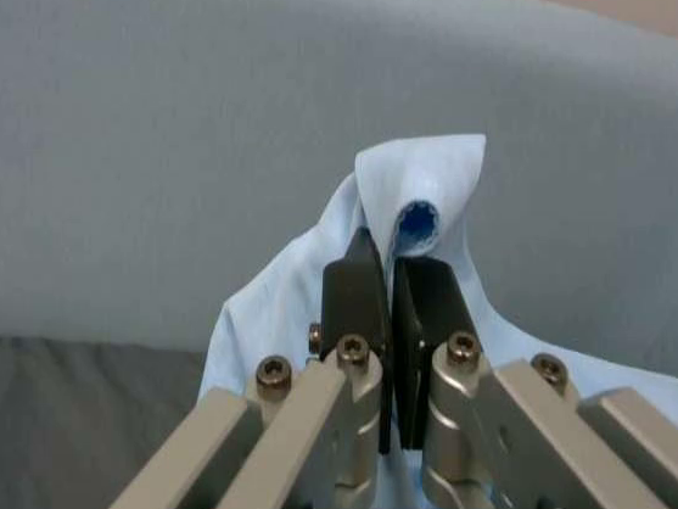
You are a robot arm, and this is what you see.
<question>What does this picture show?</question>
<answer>A robot gripper with black fingertips is pinching a light blue cloth in front of a plain grey surface.</answer>
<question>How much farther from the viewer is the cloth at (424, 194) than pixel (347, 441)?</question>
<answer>1.3 in</answer>
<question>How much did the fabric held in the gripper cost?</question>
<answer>The photo can't tell me what the fabric cost.</answer>
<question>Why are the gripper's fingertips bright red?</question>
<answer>The fingertips are black, not bright red.</answer>
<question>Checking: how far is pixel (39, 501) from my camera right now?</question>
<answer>13.6 in</answer>
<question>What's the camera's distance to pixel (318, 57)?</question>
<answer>16.0 in</answer>
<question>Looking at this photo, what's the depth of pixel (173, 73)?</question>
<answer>15.5 in</answer>
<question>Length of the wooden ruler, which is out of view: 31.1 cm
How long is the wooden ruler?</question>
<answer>The wooden ruler is 31.1 cm long.</answer>
